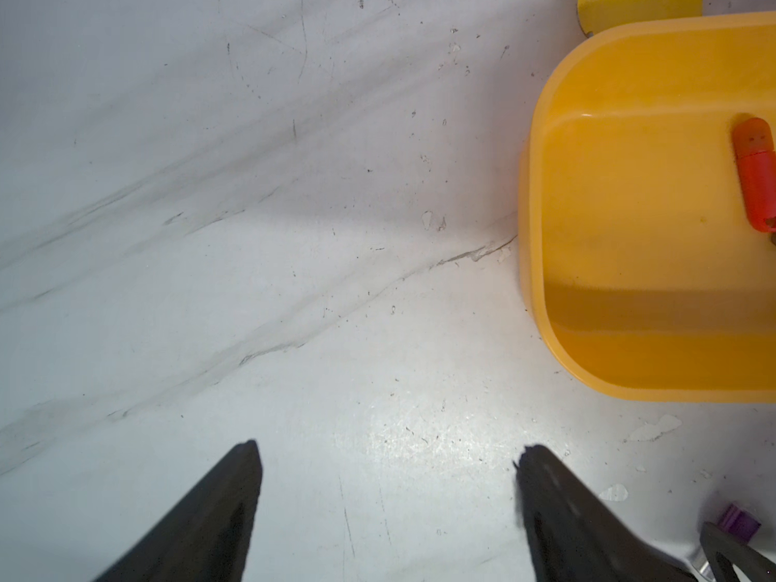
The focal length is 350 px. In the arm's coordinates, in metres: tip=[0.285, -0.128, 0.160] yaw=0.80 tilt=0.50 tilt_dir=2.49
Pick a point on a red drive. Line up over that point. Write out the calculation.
Red drive: pixel (759, 171)
Where the gripper would land: (410, 352)
Offset right in the picture ≈ 0.208 m
Offset up in the picture ≈ 0.106 m
Picture right, in the arm's axes = (cos(yaw), sin(yaw)) = (cos(0.80), sin(0.80)) = (0.697, 0.717)
Picture up, in the arm's axes = (-sin(yaw), cos(yaw)) = (-0.717, 0.697)
Move = offset right · picture right + offset up · picture up = 0.208 · (0.697, 0.717) + 0.106 · (-0.717, 0.697) = (0.069, 0.223) m
Goal = tip + move = (0.285, -0.128) + (0.069, 0.223) = (0.354, 0.095) m
Length of the move = √(0.069² + 0.223²) = 0.233 m
Lined up to begin with (within 0.02 m)? 0.233 ≥ 0.02, so no
